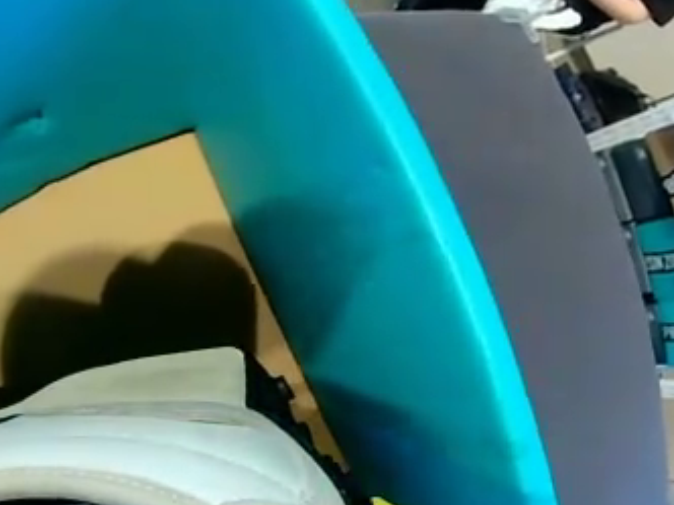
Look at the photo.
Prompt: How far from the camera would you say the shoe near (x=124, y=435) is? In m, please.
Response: 0.066 m from the camera.

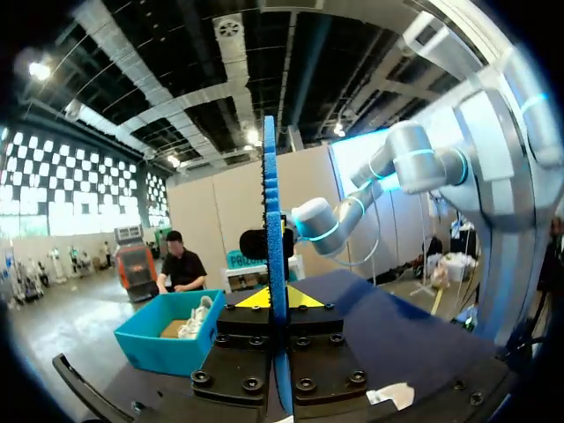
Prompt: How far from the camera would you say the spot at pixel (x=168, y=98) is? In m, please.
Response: 3.738 m from the camera.

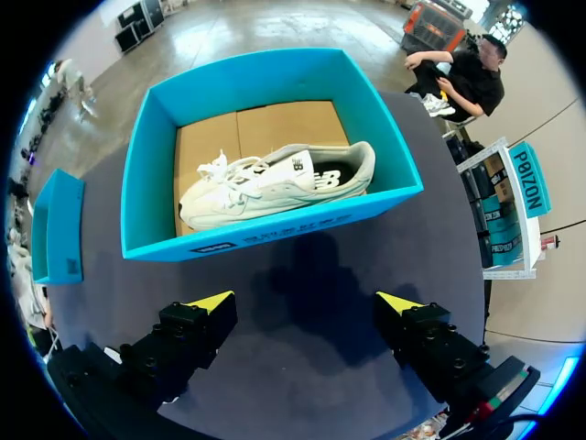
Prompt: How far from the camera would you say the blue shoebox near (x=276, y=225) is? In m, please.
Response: 0.186 m from the camera.

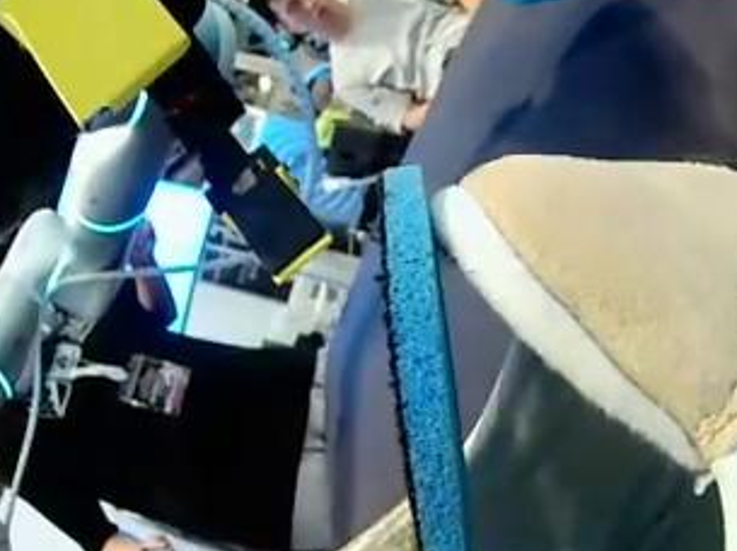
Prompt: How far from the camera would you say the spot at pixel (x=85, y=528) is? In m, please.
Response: 0.737 m from the camera.

